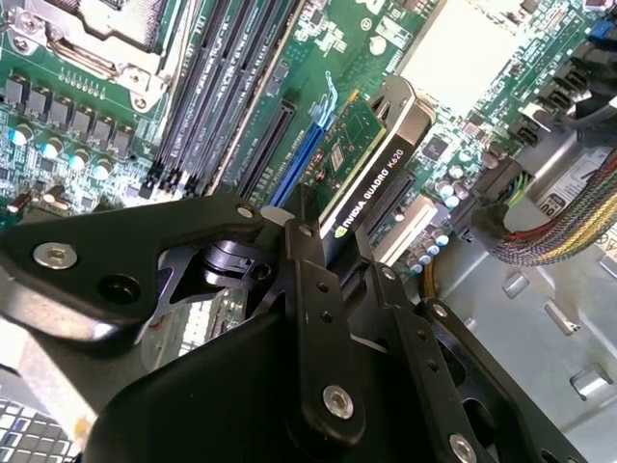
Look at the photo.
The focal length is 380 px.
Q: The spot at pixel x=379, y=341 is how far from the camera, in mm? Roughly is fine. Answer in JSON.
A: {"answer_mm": 98}
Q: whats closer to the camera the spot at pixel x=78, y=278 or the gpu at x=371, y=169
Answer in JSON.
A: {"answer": "spot at pixel x=78, y=278"}
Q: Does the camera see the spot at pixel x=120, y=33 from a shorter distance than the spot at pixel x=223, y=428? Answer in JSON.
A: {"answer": false}
